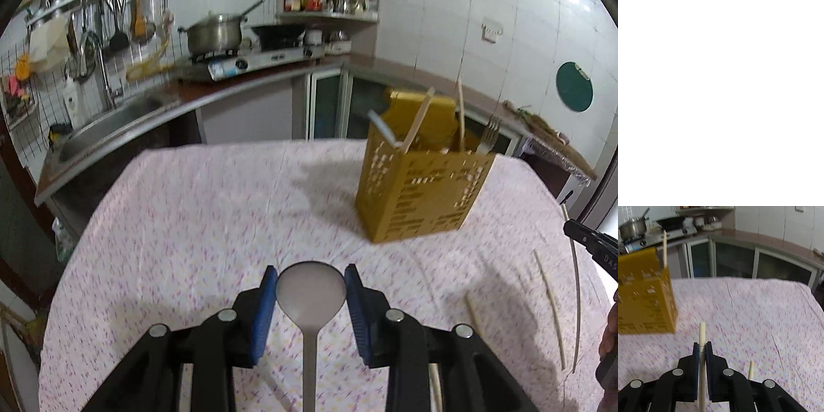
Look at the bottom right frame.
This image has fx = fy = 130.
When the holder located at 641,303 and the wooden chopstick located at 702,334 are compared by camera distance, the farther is the holder.
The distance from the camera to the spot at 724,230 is 1488 mm.
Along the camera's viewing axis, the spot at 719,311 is 327 mm out.
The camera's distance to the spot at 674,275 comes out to 1206 mm.
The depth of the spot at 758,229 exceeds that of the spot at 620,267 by 1148 mm.
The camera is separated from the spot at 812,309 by 338 mm.
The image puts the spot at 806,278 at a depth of 840 mm.
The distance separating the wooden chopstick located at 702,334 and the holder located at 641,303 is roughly 160 mm.
